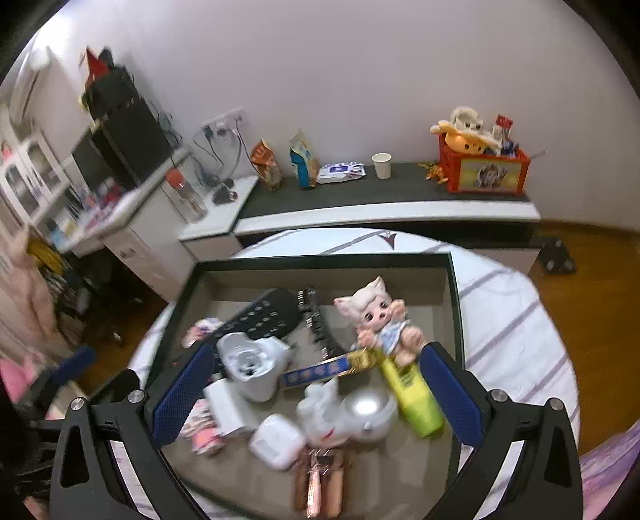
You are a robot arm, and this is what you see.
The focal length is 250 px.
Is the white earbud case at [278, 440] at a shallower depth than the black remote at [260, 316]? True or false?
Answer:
True
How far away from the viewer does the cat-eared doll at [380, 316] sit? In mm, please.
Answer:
191 mm
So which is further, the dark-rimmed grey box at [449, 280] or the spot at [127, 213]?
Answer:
The spot at [127, 213]
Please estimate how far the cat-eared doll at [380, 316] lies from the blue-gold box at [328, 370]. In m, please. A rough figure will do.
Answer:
0.06 m
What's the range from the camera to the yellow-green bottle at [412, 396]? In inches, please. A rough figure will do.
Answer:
6 in
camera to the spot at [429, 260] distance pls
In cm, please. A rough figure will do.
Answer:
20 cm
